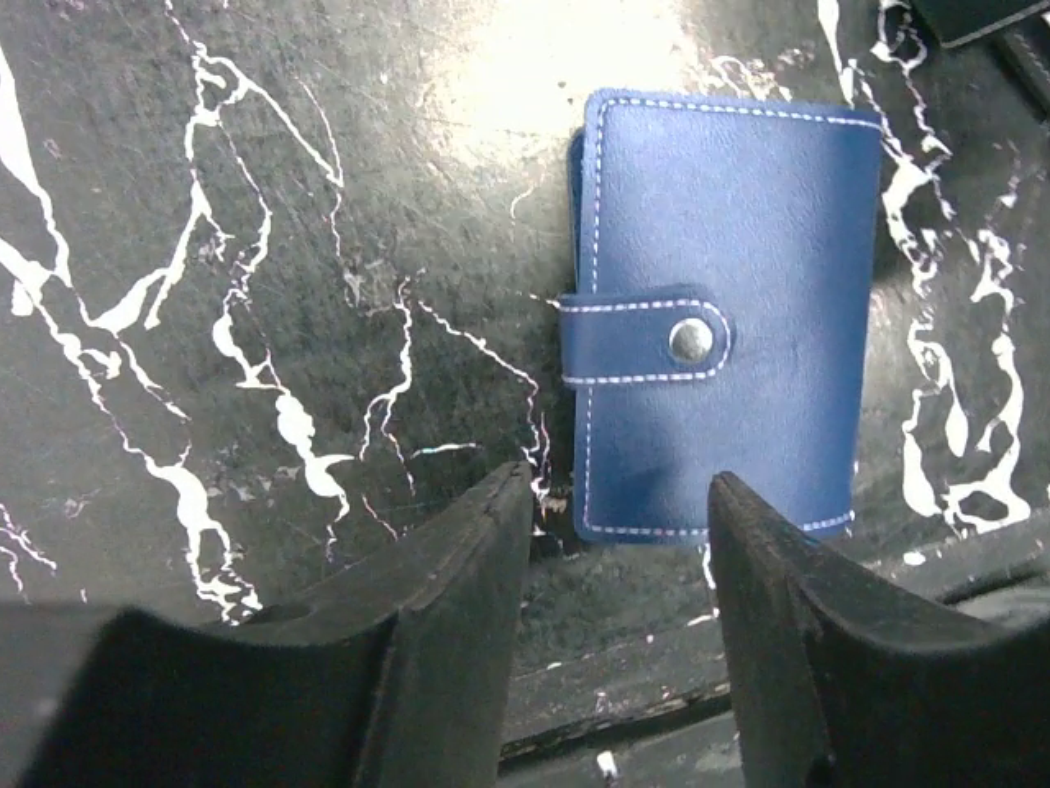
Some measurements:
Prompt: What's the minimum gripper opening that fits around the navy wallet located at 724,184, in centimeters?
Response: 7.3 centimeters.

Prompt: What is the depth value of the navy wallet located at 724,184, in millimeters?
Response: 157 millimeters.

